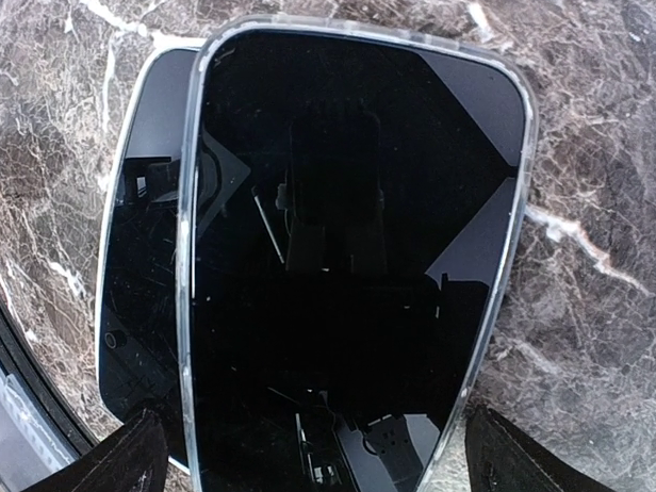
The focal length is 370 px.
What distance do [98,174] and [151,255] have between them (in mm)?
49

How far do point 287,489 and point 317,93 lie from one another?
111 millimetres

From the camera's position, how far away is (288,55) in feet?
0.221

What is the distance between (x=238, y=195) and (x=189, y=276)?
0.023m

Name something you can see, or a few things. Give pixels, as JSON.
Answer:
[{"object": "clear phone case", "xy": [347, 261]}]

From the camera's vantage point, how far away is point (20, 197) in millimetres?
142

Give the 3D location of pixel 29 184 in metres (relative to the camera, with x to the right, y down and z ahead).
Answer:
(-0.148, -0.031, 0.137)

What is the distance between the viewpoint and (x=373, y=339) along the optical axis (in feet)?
0.273

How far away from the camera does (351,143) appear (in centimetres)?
7.2

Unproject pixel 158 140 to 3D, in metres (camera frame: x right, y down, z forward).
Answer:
(-0.050, -0.031, 0.096)

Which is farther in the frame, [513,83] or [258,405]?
[258,405]

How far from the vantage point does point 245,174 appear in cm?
7.4

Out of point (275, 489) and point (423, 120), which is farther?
point (275, 489)

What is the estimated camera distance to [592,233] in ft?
0.256

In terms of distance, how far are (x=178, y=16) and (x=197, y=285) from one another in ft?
0.297

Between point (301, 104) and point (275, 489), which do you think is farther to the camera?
point (275, 489)

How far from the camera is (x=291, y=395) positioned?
88 mm

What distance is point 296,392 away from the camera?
0.288 ft
